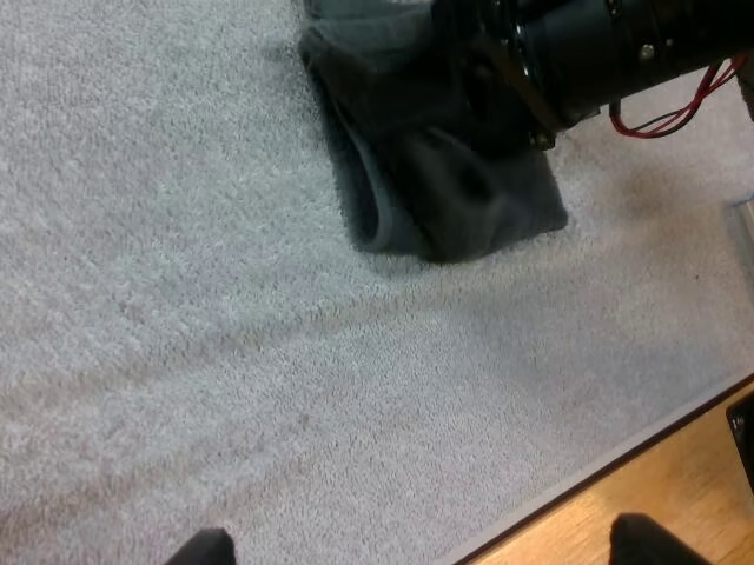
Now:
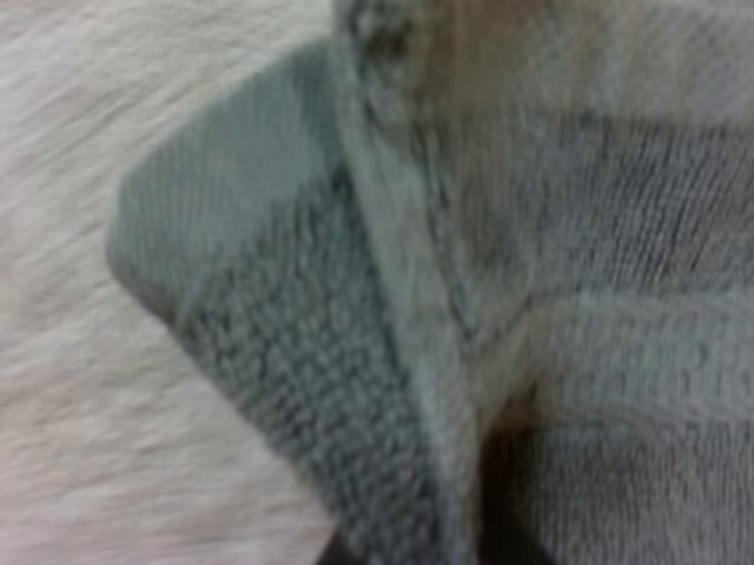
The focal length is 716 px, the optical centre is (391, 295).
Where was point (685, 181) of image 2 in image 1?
out of view
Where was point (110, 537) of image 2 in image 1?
out of view
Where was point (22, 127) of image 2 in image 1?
out of view
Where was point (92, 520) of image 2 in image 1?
out of view
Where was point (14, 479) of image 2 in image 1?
out of view
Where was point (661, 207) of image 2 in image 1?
out of view
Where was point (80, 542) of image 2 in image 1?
out of view
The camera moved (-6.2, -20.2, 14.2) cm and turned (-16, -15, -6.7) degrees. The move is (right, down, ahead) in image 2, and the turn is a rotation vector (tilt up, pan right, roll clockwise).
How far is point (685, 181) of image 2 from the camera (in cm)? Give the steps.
Match in image 1: out of view, so can't triangulate
Estimated depth ≈ 12.8 cm
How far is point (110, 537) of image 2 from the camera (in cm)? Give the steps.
Match in image 1: out of view, so can't triangulate
Estimated depth ≈ 13.6 cm
